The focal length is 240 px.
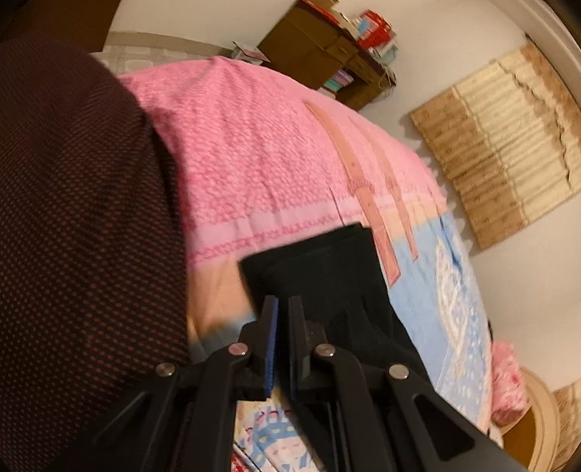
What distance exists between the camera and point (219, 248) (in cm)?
14.7

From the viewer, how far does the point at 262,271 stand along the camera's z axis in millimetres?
155

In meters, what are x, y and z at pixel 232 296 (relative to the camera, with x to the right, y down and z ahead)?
(-0.037, 0.038, 0.143)

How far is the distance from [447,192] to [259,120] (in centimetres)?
228.6

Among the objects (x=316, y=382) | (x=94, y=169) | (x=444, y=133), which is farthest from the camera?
(x=444, y=133)

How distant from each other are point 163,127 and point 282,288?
0.150 meters

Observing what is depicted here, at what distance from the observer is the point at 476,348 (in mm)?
565

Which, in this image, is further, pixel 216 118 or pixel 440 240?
pixel 440 240

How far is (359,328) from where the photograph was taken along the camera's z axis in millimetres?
174

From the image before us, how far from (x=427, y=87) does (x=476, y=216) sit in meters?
1.329

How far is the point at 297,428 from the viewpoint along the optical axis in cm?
13.5

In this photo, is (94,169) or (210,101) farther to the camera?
(210,101)

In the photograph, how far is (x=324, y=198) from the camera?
8.92 inches

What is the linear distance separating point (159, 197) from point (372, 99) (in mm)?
2506

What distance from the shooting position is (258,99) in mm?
227

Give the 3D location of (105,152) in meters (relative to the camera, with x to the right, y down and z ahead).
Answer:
(-0.108, -0.050, 0.100)

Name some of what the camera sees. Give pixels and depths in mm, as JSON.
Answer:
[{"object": "black pants", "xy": [323, 265], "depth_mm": 184}, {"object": "pink blanket", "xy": [252, 142], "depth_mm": 199}]

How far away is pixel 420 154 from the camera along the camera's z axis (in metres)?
1.969
